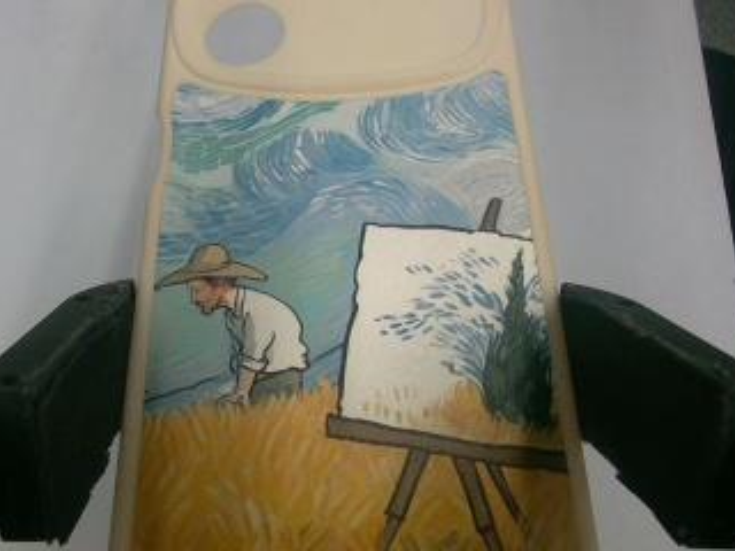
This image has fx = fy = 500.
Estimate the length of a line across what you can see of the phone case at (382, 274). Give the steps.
Physical size ≈ 6.9 cm
Edges: (141, 274), (550, 274)
Size in the image = 550 − 141 = 409 px
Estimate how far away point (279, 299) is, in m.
0.081
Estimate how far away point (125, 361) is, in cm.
7.9
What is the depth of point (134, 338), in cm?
8.0
